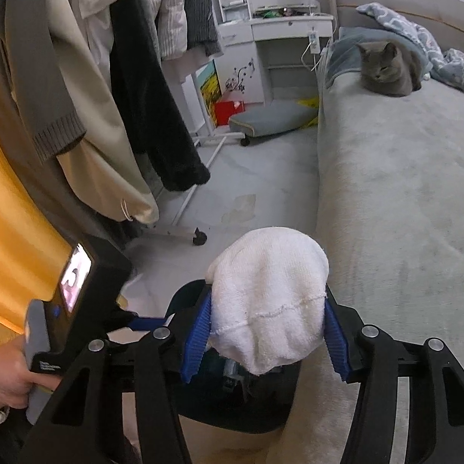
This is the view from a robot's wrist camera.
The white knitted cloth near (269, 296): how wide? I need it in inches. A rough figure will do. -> ~2 in.
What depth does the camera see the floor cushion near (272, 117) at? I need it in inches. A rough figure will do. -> ~46 in.
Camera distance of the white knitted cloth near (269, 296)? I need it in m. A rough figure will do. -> ~0.10 m.
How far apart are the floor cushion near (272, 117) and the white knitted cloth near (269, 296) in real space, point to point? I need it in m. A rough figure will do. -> ~1.24 m.
